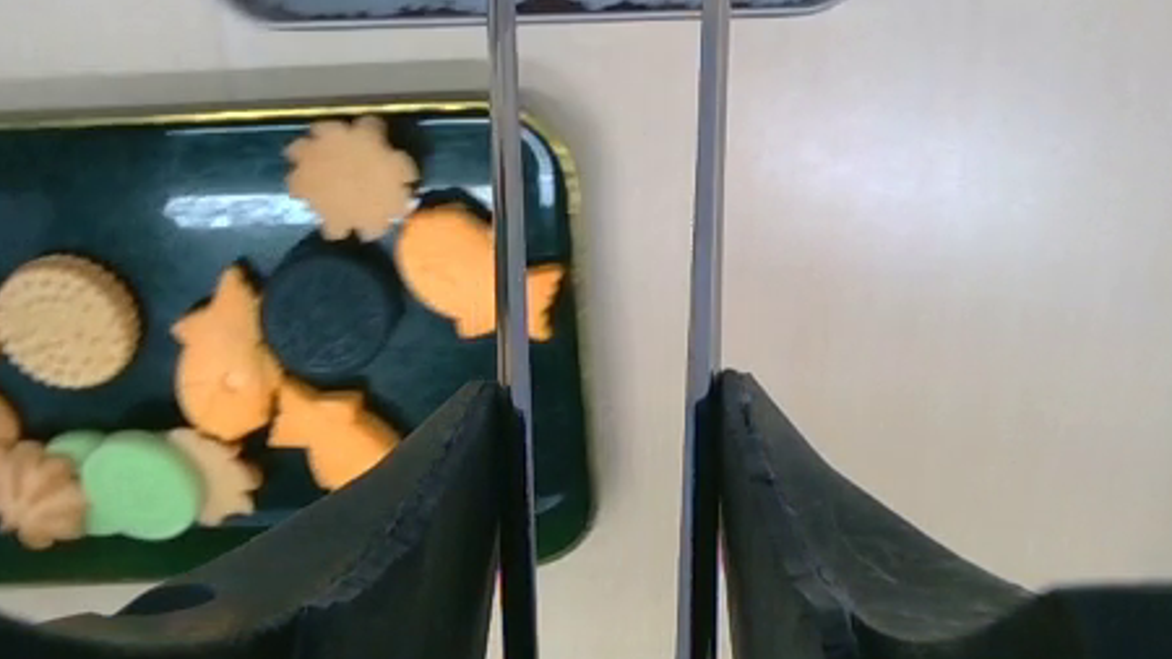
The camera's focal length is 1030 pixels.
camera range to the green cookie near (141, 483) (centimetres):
37.2
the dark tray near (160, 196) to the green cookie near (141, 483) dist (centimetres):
10.6
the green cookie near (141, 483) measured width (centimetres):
4.6
